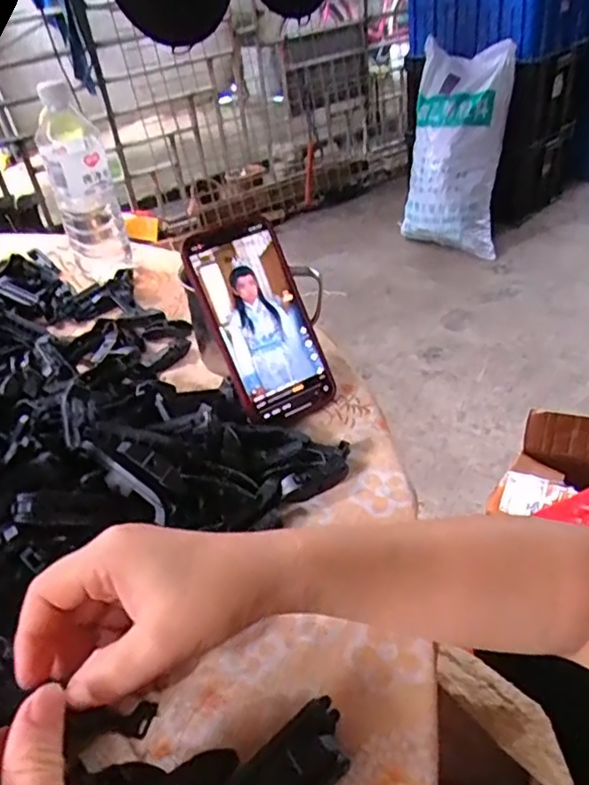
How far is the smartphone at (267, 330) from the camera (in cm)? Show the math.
Opposite edges: (227, 223), (306, 413)
Actual size parallel to the image plane ≈ 16.6 cm
Size in pixels = √((306 − 227)² + (413 − 223)²) = 206 px
Focal length ≈ 590 px
Distance from the camera = focal length × actual size / size in pixels = 590 × 16.6 / 206 = 47.5 cm
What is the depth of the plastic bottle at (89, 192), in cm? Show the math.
Opposite edges: (46, 81), (110, 278)
Actual size parallel to the image plane ≈ 23.2 cm
Size in pixels = √((110 − 46)² + (278 − 81)²) = 207 px
Distance from the camera = focal length × actual size / size in pixels = 590 × 23.2 / 207 = 66.1 cm
